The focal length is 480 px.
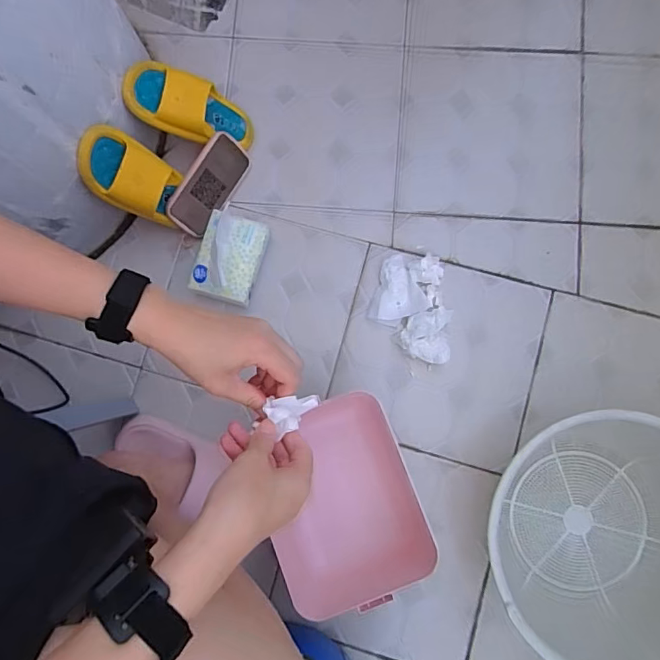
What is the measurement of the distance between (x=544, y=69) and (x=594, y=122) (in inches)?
5.01

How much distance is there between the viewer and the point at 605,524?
2.360 feet

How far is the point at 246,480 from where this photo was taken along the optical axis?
33.7 cm

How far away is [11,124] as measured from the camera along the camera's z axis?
524 mm

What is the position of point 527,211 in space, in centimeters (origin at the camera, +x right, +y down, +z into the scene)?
(32.9, -19.6, 80.3)

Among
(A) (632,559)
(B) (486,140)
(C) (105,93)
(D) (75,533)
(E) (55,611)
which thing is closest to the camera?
(E) (55,611)

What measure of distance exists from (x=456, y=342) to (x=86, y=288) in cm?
56.3

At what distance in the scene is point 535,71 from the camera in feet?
2.751

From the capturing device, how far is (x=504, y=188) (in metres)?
0.809

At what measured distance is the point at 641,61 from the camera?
841 millimetres

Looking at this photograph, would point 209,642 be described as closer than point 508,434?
Yes

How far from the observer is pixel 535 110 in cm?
82.7

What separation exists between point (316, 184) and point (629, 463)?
65.2cm

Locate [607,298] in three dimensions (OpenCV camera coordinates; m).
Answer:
(0.444, -0.051, 0.774)

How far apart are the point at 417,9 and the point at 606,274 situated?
56.6 cm

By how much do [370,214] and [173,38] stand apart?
48.0 cm

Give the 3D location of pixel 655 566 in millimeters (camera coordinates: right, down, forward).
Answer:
(470, 342, 698)

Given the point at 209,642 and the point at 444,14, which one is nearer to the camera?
the point at 209,642

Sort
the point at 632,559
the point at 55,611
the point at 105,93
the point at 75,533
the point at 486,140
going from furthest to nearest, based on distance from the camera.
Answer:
the point at 486,140 > the point at 632,559 > the point at 105,93 > the point at 75,533 > the point at 55,611

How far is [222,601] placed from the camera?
389mm

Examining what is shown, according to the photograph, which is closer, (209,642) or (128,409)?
(209,642)

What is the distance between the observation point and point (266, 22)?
850 millimetres

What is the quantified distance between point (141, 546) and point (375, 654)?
55.1 centimetres
